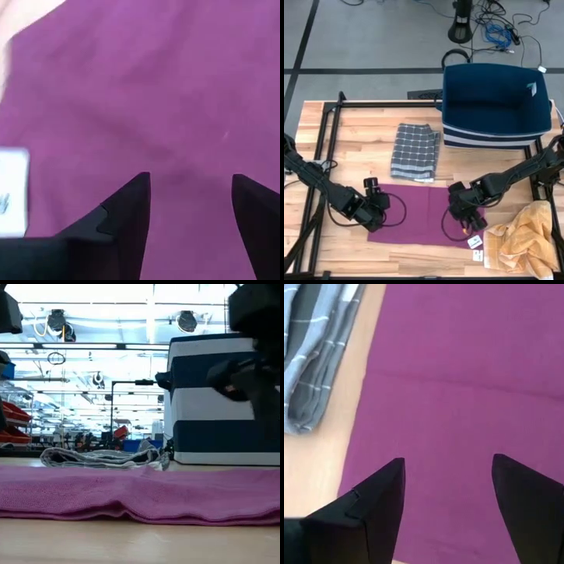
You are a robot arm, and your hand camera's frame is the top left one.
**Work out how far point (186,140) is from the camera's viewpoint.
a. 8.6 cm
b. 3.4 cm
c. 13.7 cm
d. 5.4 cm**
c

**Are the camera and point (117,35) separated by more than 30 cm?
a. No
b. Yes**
a

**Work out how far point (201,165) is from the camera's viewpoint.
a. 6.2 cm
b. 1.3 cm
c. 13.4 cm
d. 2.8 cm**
c

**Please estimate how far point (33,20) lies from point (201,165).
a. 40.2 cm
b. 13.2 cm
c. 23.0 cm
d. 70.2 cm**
b

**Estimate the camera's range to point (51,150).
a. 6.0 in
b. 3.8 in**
a

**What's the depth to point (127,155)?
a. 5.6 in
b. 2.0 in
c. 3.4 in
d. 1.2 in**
a

